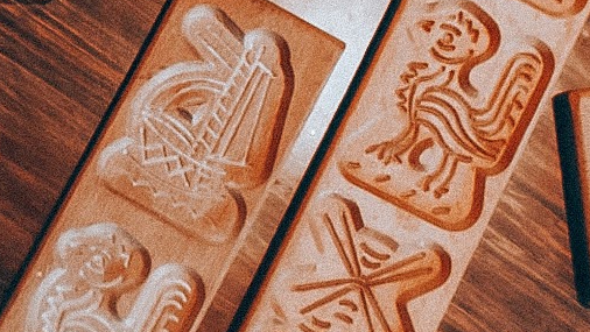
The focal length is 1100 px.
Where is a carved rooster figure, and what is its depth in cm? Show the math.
Location: (449, 121)
Edge pixels: (405, 207), (498, 30)
Span in the image = sqrt((498 - 405)^2 + (207 - 30)^2) = 200 px
True span ≈ 6.6 cm
Depth = focal length * true span / span in the image = 1100 * 6.6 / 200 = 36.3 cm
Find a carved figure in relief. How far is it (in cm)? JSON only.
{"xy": [343, 327], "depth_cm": 35.9}
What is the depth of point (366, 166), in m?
0.36
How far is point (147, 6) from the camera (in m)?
0.36
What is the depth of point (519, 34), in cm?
36.3
